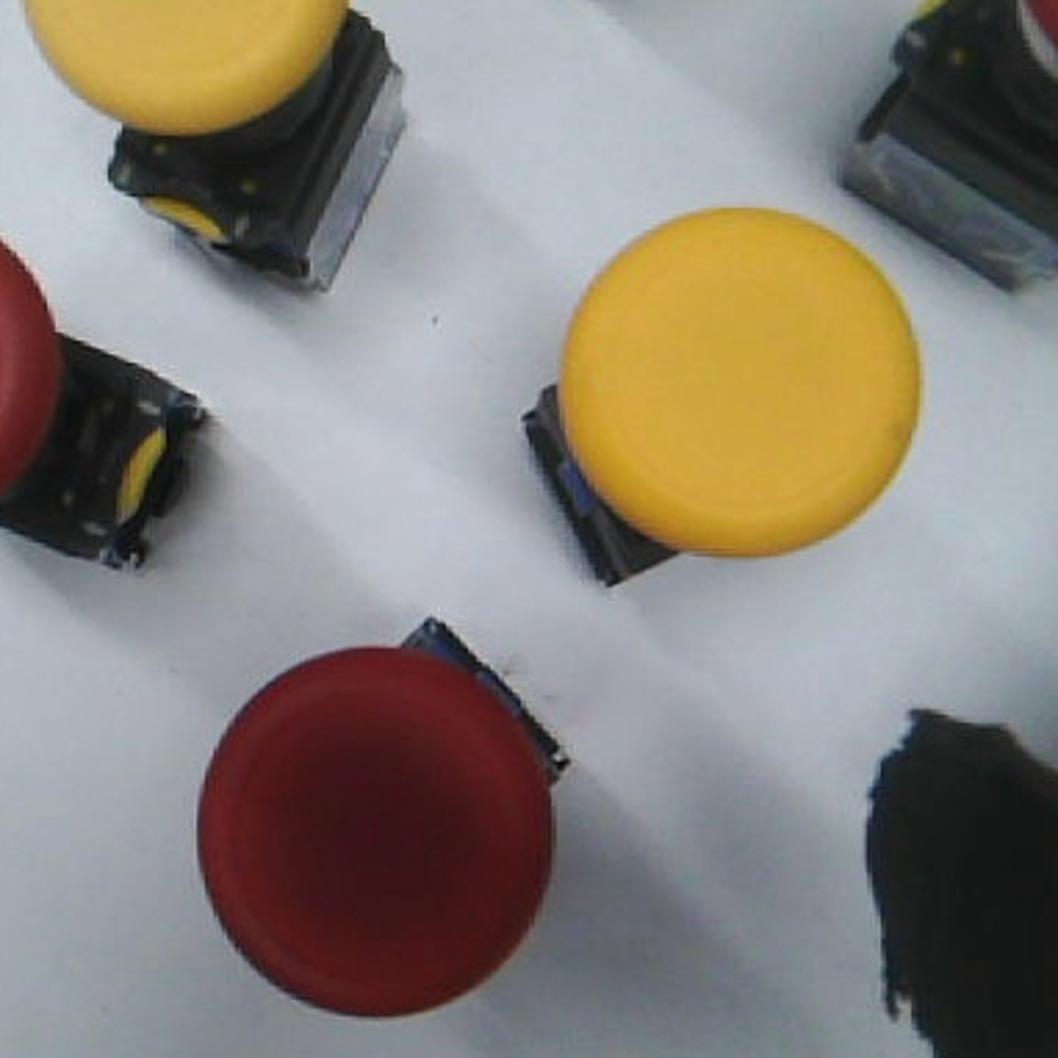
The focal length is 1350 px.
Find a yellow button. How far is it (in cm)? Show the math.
Position in the image: (740, 380)
Edge pixels: (560, 380), (918, 380)
Size in pixels = 918 - 560 = 358 px
Real size ≈ 3.8 cm
Distance from the camera = focal length × real size / size in pixels = 1350 × 3.8 / 358 = 14.3 cm
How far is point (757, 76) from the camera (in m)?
0.225
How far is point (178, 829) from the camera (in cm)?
21.8
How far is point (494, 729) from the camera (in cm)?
14.5
